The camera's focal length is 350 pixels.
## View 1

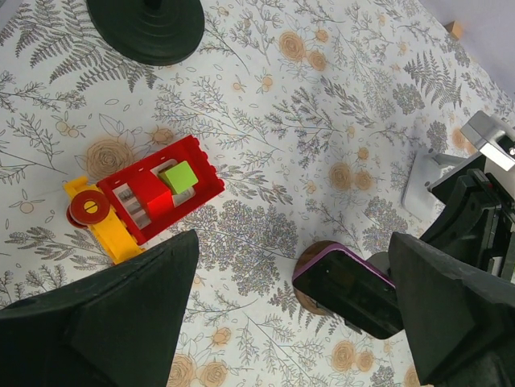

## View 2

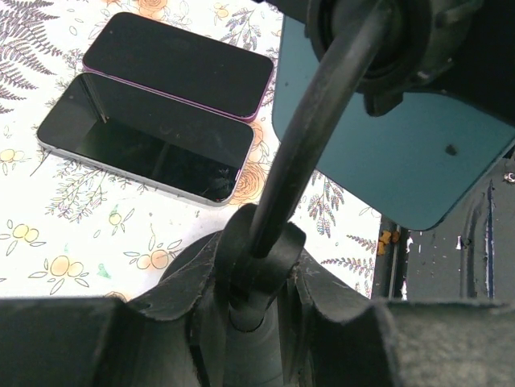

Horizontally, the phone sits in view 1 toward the right.
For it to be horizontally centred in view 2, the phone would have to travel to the right.
